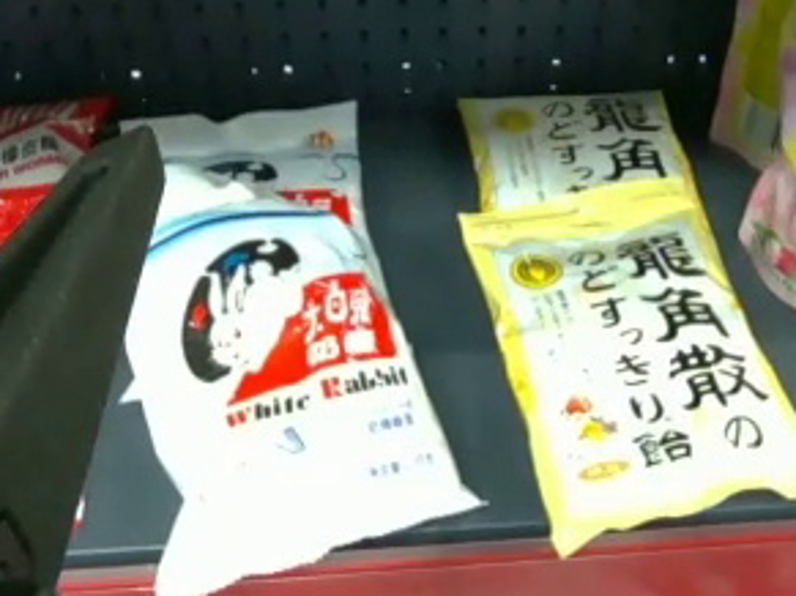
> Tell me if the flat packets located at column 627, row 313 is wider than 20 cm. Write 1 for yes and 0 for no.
0
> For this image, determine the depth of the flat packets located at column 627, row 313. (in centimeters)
about 39.1 cm
